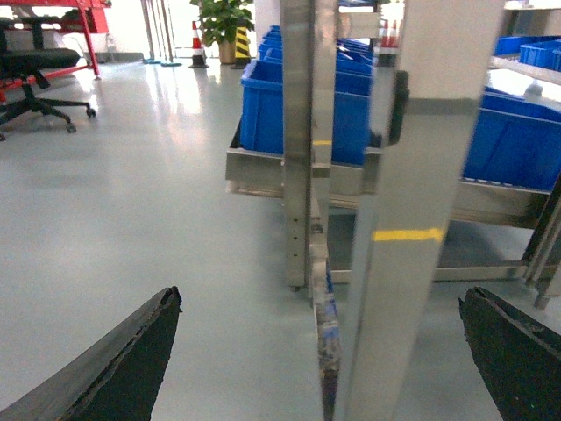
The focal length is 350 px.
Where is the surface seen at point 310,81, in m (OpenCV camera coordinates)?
(0.043, -0.250, 0.636)

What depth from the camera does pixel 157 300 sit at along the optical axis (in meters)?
0.09

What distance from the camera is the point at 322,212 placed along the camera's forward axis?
0.74m

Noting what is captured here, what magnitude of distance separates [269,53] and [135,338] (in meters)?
1.35

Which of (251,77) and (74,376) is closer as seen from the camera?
(74,376)

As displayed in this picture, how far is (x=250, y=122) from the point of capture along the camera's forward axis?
801 mm

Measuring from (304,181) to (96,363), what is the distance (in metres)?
0.69

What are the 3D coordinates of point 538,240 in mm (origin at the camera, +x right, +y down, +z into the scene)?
(624, 53, 872)

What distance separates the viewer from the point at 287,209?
0.80m

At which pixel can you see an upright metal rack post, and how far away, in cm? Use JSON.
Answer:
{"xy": [307, 140], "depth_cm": 71.0}

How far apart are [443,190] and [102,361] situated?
13.6cm

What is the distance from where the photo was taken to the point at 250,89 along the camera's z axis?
75.8cm

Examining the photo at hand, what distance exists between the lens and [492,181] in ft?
2.97

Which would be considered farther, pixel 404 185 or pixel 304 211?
pixel 304 211

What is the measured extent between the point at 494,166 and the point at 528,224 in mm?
176

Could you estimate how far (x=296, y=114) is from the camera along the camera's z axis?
2.248 feet

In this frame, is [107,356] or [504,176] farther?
[504,176]

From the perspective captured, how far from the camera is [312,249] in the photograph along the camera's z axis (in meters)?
0.76
